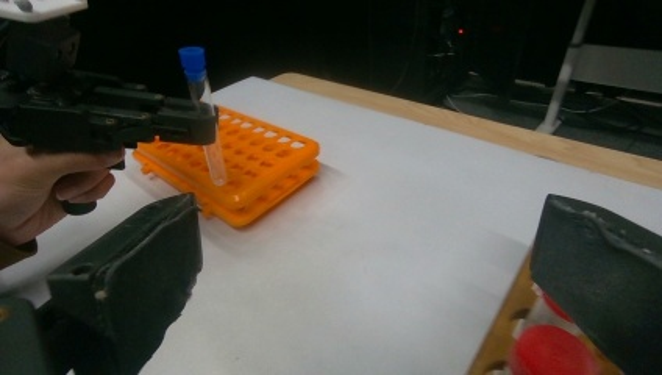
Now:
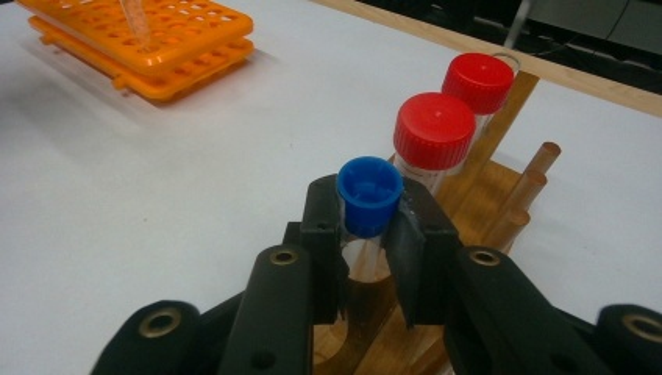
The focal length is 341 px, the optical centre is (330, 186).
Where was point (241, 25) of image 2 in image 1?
[309, 151]
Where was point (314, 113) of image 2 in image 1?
[382, 230]
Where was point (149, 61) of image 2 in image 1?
[234, 197]
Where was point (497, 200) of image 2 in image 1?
hidden
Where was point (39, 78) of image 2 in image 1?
[140, 206]
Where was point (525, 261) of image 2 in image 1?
out of view
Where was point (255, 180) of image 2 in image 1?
[334, 310]
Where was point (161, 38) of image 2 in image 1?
[242, 171]
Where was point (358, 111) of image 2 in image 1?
[424, 226]
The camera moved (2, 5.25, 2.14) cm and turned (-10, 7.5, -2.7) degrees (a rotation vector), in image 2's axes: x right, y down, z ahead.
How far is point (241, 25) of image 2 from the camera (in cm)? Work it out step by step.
Same point in image 1: (309, 151)
Lens distortion: small
With the camera's turn undone = (309, 151) rotated by (10, -7.5, 2.7) degrees = (265, 86)
Shift in y = 86 − 25 = 61 px
Pixels from centre = 86 − 186 = -100 px
Depth = (focal length × move down − pixels from centre × move ahead) ÷ shift = (341 × 5.25 − (-100) × 2.14) ÷ 61 = (1790.25 − (-214)) ÷ 61 = 2004.25 ÷ 61 = 32.9 cm
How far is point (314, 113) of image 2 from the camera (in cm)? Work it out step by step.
Same point in image 1: (382, 230)
Lens distortion: small
With the camera's turn undone = (382, 230) rotated by (10, -7.5, 2.7) degrees = (336, 171)
Shift in y = 171 − 113 = 58 px
Pixels from centre = 171 − 186 = -15 px
Depth = (focal length × move down − pixels from centre × move ahead) ÷ shift = (341 × 5.25 − (-15) × 2.14) ÷ 58 = (1790.25 − (-32.1)) ÷ 58 = 1822.35 ÷ 58 = 31.4 cm
